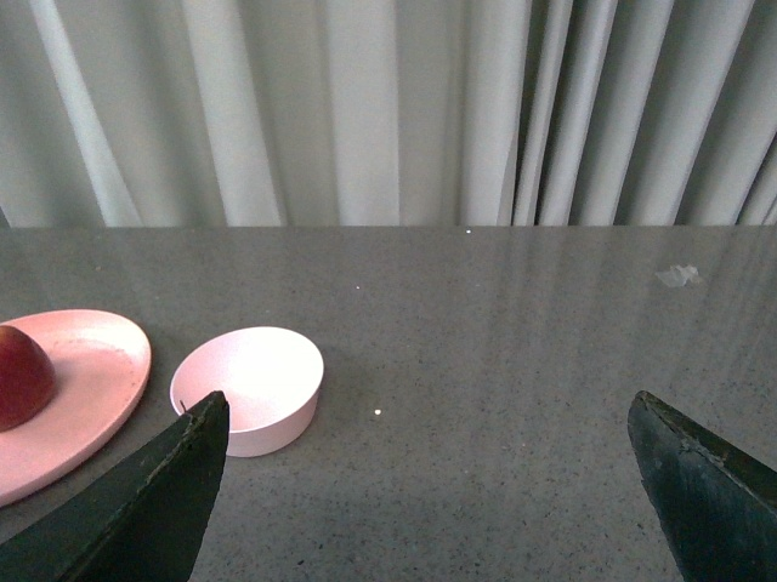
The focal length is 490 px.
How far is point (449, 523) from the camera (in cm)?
32.8
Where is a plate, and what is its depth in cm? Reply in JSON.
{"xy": [98, 351], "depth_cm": 47.8}
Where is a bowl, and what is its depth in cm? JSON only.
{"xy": [265, 369], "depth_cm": 44.6}
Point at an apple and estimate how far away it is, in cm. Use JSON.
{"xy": [28, 381], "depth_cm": 39.3}
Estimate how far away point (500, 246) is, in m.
0.679
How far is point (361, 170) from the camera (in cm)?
67.9
